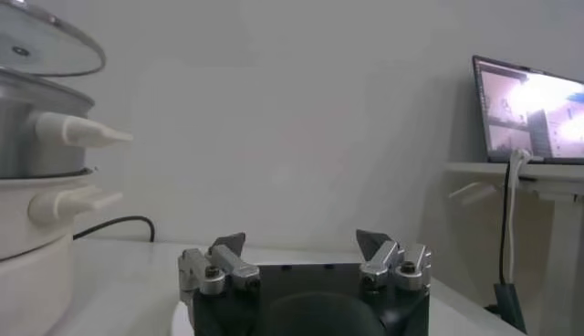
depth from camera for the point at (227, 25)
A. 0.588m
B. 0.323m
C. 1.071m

A

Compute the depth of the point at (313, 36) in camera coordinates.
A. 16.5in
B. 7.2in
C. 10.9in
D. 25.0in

D

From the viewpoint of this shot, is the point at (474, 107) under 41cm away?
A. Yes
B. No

B

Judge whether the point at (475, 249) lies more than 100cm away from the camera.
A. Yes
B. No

B

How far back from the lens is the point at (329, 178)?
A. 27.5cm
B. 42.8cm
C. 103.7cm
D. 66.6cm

D

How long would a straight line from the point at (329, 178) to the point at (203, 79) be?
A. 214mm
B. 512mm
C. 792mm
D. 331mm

D

